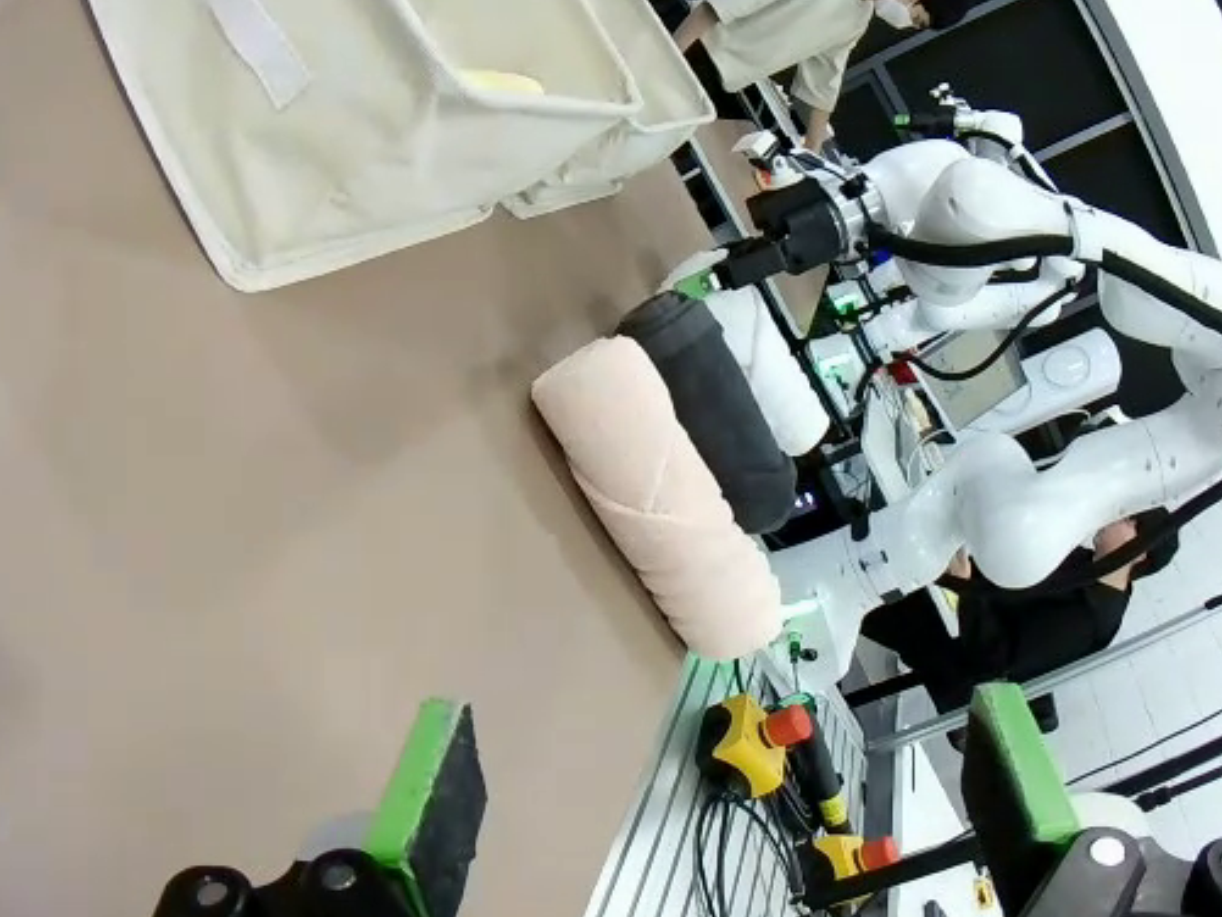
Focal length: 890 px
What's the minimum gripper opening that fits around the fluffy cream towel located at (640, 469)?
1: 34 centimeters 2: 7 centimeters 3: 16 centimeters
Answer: 2
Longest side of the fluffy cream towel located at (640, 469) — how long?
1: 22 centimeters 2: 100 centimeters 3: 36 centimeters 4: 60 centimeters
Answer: 1
